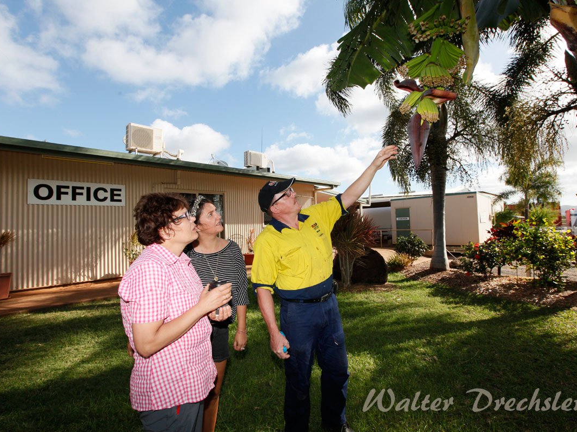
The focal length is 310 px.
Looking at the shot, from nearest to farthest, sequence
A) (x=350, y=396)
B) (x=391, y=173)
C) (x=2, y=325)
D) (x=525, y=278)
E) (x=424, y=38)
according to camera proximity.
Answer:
1. (x=424, y=38)
2. (x=350, y=396)
3. (x=2, y=325)
4. (x=525, y=278)
5. (x=391, y=173)

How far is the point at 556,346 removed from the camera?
417 centimetres

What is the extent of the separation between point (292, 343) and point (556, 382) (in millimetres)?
3013

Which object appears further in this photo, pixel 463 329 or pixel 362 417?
pixel 463 329

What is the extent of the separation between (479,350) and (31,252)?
415 inches

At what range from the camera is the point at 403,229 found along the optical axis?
23087 mm

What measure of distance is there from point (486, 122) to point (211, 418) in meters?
12.2

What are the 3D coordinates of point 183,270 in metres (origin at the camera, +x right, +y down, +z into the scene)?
(-0.61, 0.32, 1.83)

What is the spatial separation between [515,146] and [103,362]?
9.15 metres

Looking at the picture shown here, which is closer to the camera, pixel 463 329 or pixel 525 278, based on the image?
pixel 463 329

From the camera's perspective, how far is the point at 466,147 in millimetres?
11427

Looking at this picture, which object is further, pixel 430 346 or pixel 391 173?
pixel 391 173

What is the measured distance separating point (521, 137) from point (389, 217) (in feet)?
73.0

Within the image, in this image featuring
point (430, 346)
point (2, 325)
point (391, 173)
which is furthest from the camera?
point (391, 173)

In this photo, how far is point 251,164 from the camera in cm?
1431

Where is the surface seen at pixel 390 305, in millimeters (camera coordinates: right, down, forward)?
(2153, 1893, 6592)

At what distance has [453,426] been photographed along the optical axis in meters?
2.71

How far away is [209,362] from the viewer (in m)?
1.87

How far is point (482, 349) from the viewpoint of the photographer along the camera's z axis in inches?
164

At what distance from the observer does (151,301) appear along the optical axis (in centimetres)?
151

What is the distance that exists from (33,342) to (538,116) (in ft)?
35.0

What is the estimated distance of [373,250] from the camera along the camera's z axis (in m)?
9.27

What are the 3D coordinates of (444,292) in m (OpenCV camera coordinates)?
(3.86, 1.90, 7.72)
